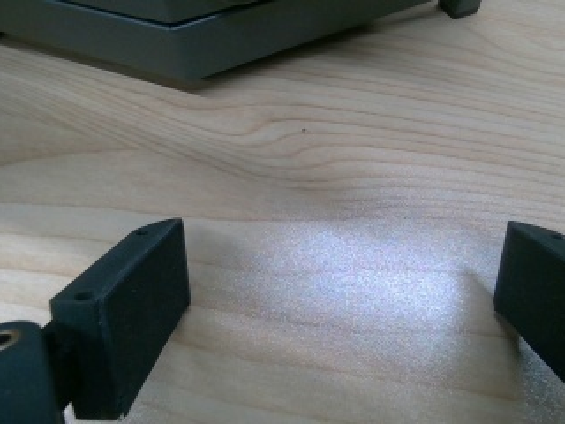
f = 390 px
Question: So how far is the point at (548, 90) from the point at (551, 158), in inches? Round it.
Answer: 1

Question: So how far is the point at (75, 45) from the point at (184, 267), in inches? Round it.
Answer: 3

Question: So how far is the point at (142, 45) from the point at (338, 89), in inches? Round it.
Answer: 2

